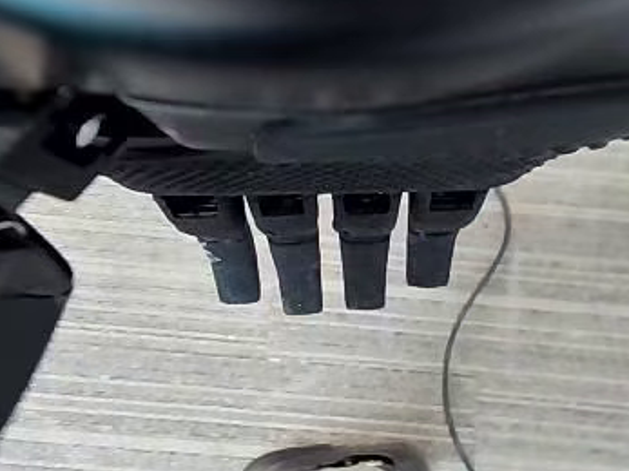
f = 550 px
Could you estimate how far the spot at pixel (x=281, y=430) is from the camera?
24 inches

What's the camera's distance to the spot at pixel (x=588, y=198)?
25 inches

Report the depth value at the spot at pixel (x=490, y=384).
24 inches

